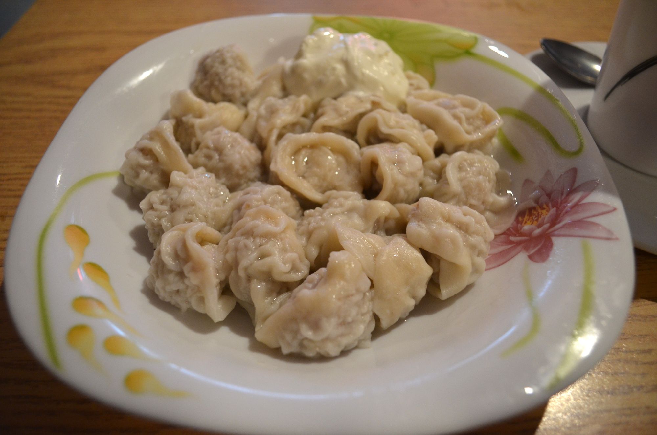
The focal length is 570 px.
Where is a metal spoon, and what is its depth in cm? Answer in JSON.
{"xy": [573, 60], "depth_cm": 30.5}
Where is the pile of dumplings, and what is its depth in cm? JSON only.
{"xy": [314, 202], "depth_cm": 23.1}
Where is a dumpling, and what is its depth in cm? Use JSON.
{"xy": [262, 261], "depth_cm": 18.9}
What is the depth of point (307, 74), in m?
0.257
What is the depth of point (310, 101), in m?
0.257
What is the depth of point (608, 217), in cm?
18.6
